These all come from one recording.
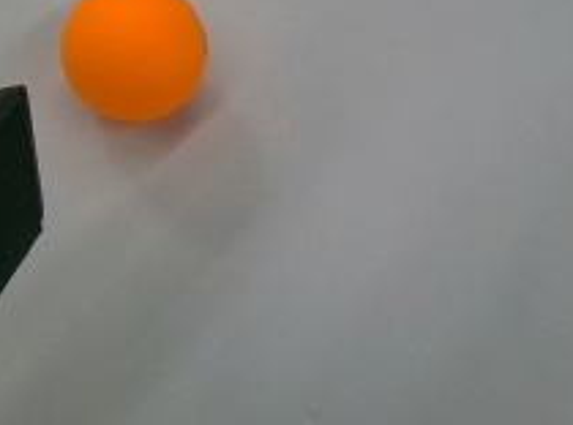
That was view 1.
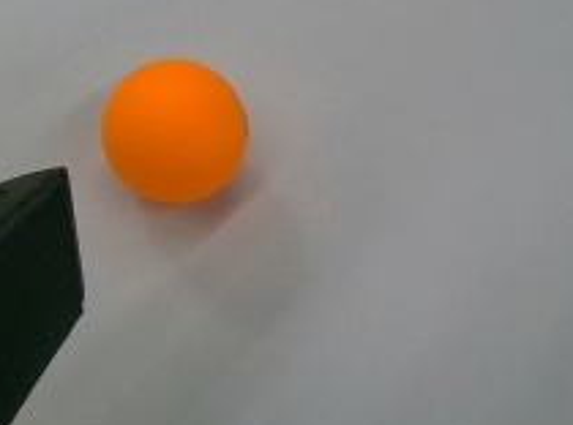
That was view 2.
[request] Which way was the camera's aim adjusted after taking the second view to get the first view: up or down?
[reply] Down
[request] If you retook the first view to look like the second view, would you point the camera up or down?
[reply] Up
